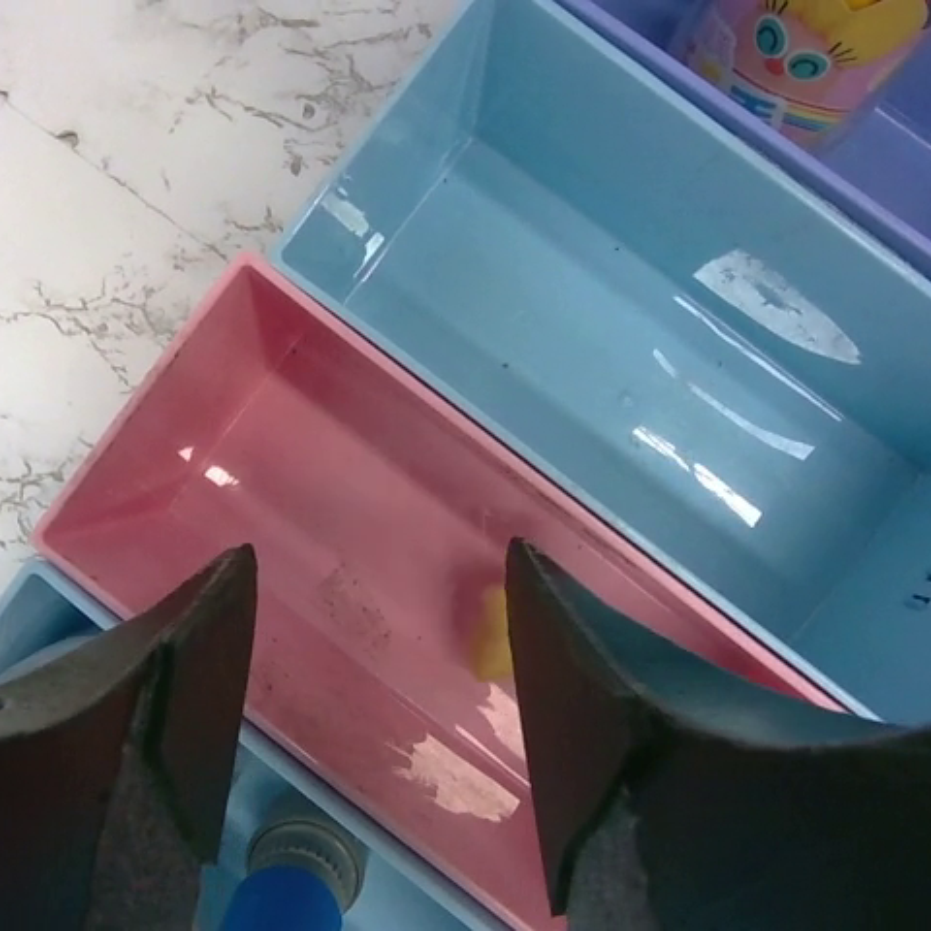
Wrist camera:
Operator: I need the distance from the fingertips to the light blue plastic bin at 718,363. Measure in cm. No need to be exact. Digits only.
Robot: 12
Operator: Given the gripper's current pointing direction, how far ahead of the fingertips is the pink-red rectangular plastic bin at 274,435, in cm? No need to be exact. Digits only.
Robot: 7
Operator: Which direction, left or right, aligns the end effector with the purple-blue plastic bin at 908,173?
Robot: right
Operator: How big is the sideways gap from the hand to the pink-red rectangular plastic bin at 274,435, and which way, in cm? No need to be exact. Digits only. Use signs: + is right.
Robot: -3
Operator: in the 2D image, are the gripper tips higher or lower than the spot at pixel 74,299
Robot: lower
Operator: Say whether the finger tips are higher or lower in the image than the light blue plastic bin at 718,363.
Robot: lower
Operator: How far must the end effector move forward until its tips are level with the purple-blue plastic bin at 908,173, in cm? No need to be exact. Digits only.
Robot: 11
